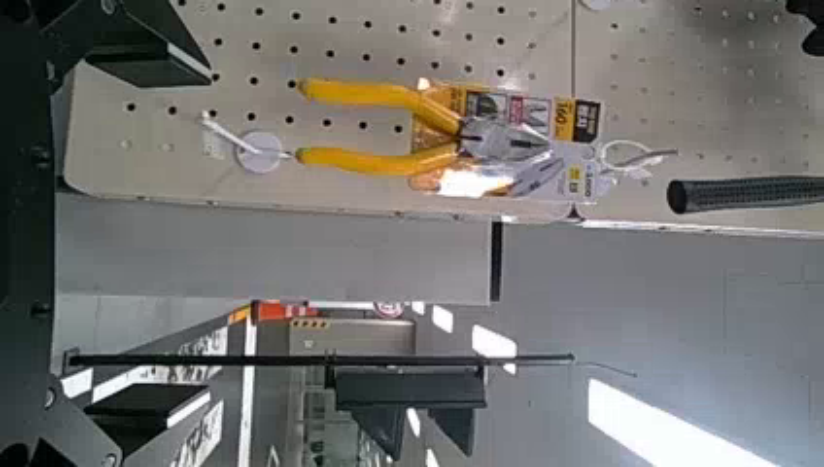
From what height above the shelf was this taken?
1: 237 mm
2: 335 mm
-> 2
